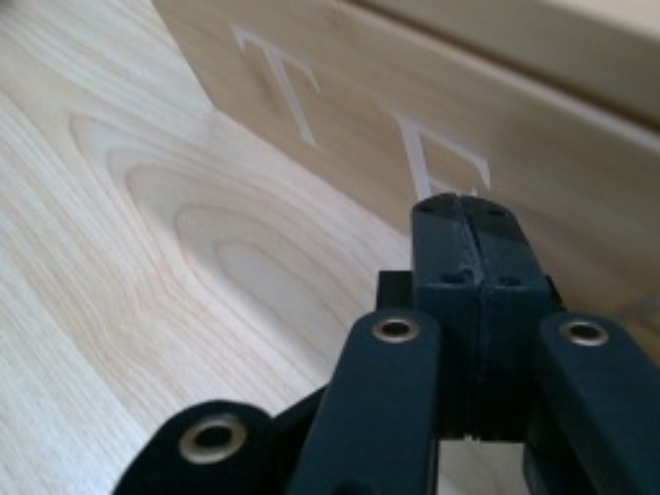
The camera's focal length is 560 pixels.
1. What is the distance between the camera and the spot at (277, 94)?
About 15.1 centimetres
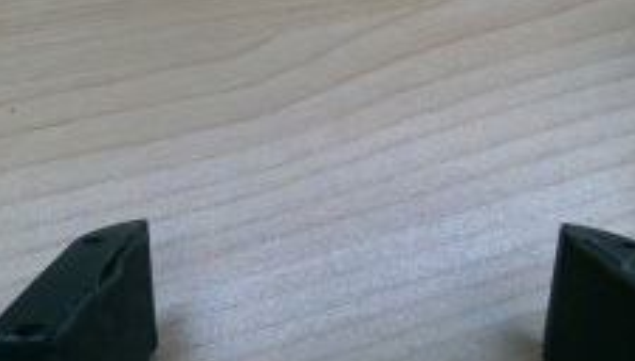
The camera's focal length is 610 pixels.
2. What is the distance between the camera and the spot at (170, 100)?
About 13.6 centimetres
